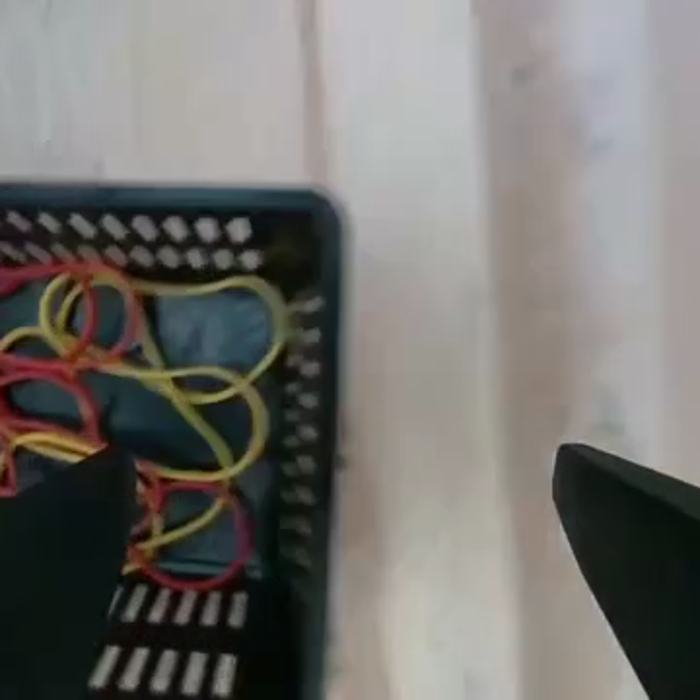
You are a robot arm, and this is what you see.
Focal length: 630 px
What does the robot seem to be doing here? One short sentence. It seems to be picking up or placing loopy bands at a slotted container.
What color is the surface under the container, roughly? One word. White
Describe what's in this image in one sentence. A dark slotted container with red and yellow stringy loops sits on a pale wood-look surface, with two black gripper fingers at the edges of the view.
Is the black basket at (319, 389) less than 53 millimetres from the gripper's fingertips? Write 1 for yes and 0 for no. 1
